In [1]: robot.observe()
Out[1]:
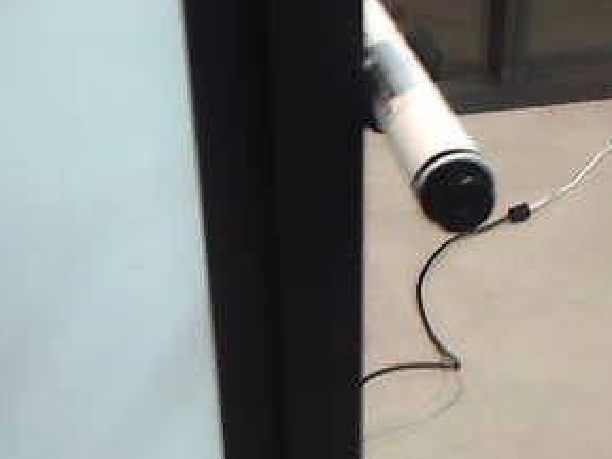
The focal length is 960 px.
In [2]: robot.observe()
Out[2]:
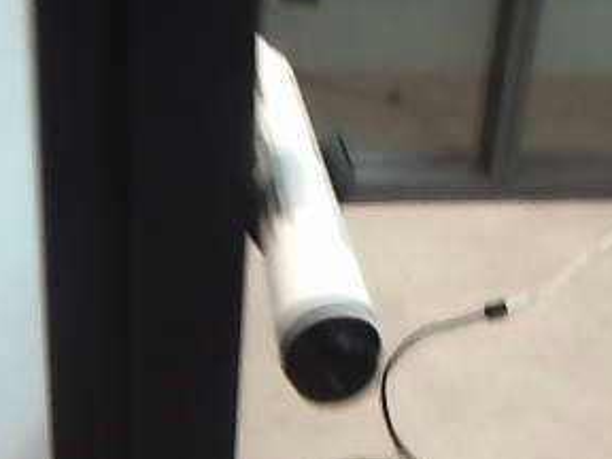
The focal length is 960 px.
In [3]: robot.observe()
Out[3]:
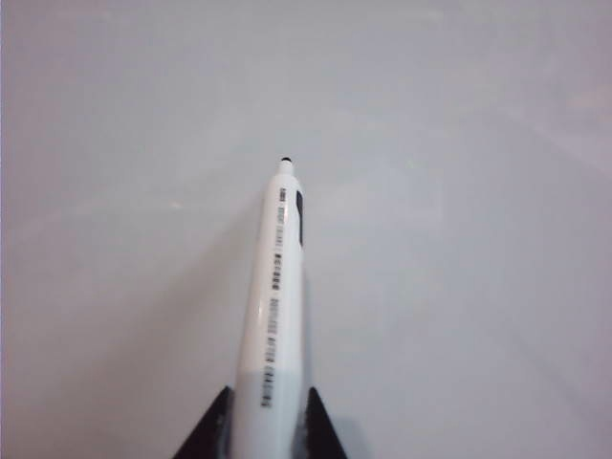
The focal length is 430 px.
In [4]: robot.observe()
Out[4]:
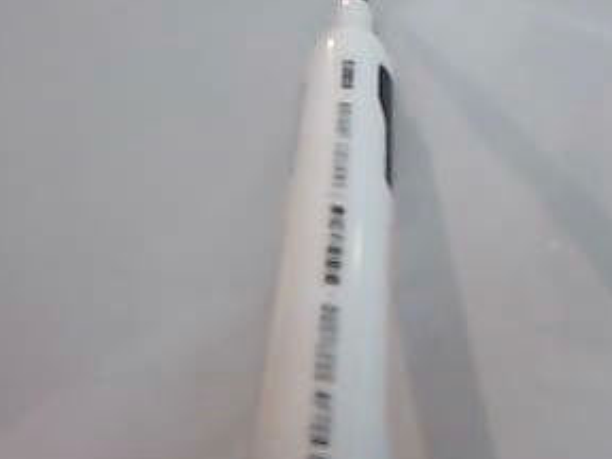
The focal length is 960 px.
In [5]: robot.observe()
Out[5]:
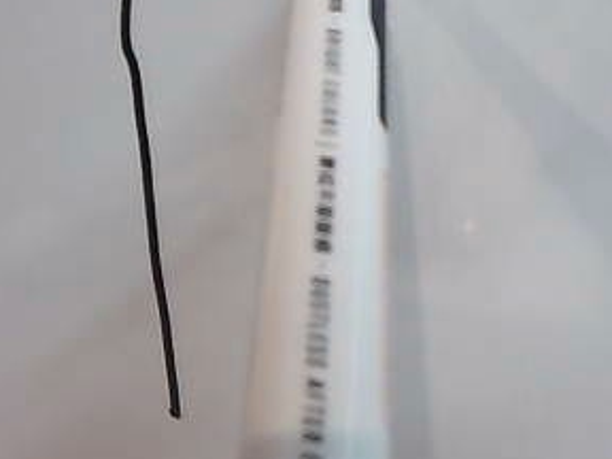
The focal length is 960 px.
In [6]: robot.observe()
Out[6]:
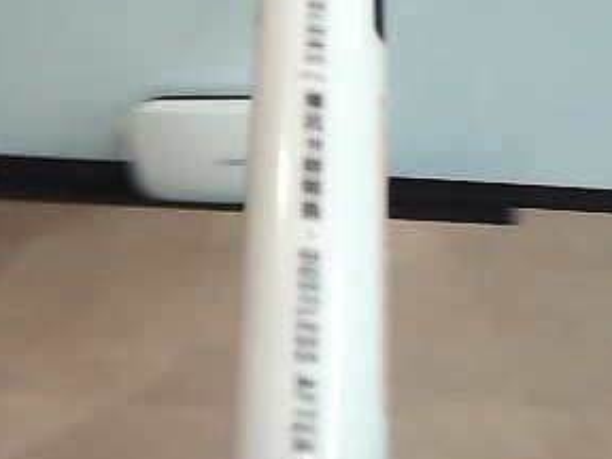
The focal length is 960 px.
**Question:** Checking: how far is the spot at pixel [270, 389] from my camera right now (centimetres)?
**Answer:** 8.6 centimetres.

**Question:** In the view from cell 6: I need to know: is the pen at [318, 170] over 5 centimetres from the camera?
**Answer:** Yes.

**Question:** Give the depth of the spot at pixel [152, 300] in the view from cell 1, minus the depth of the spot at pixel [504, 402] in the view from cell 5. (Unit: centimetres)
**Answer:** 6.3 centimetres.

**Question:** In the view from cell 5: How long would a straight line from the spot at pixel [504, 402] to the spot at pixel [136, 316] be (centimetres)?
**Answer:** 8.5 centimetres.

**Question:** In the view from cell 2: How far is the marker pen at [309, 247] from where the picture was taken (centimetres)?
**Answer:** 16.2 centimetres.

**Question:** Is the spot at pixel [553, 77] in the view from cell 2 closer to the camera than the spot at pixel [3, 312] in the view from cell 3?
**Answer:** No.

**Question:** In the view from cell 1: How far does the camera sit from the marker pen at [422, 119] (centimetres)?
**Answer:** 19.5 centimetres.

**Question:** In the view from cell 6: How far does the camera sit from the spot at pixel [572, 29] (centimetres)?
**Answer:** 50.4 centimetres.

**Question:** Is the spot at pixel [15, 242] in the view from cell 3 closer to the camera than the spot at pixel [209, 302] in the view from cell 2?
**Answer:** No.

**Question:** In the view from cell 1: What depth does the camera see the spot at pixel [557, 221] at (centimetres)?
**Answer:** 162.4 centimetres.

